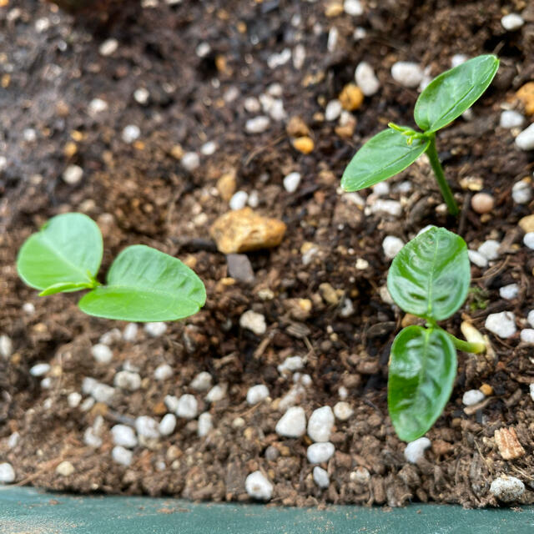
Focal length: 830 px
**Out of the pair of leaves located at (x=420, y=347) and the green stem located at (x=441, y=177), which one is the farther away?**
green stem

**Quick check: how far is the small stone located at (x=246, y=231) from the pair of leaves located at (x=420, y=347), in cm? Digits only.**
5.5

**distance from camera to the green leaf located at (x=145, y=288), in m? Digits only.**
0.144

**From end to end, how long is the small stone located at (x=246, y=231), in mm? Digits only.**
15

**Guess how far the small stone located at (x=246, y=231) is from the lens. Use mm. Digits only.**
168

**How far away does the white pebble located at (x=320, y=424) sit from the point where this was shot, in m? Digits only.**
0.151

